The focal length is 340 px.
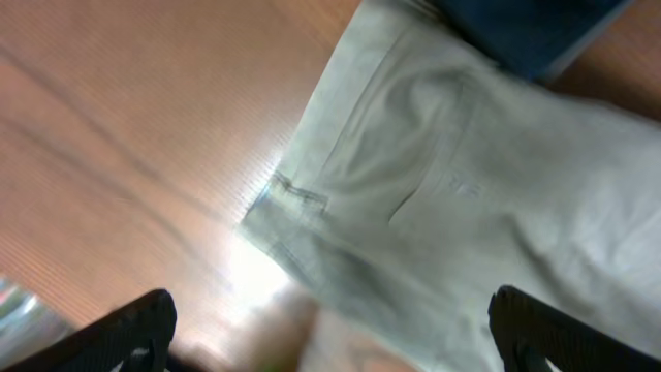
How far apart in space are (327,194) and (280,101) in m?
0.090

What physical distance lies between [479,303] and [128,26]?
1.274 feet

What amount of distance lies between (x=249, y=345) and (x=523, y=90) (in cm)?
36.8

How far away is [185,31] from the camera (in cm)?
28.2

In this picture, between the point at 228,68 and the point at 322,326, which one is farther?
the point at 322,326

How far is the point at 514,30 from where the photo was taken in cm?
20.9

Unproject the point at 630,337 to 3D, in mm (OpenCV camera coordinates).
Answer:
(259, 131, 289)

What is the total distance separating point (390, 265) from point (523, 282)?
11.3 centimetres

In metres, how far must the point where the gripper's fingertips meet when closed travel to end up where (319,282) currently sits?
0.249

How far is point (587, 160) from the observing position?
0.261 meters

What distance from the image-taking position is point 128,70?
300mm

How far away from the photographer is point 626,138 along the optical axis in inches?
9.70

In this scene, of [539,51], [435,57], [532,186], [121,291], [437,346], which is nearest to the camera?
[539,51]

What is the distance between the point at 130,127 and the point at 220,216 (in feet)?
0.391

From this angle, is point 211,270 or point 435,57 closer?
point 435,57

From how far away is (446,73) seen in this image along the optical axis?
243mm

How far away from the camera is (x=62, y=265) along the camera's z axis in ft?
1.267

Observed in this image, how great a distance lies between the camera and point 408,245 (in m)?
0.303

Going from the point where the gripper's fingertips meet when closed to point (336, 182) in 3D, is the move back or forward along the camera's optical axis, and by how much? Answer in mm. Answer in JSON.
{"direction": "forward", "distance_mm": 192}

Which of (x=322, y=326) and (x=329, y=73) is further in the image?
(x=322, y=326)

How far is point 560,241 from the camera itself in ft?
0.922

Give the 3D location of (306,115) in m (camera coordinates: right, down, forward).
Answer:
(-0.021, -0.057, 0.268)

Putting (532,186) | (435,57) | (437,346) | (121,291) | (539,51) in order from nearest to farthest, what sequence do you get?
(539,51) → (435,57) → (532,186) → (437,346) → (121,291)

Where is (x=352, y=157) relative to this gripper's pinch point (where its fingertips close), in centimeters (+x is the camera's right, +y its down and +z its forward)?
(1.7, -5.7, 17.7)

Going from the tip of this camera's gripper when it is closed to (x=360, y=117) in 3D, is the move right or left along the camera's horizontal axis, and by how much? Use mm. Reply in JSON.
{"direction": "right", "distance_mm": 22}

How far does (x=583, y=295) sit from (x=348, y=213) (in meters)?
0.214

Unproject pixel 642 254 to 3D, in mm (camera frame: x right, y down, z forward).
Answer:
(254, 56, 272)
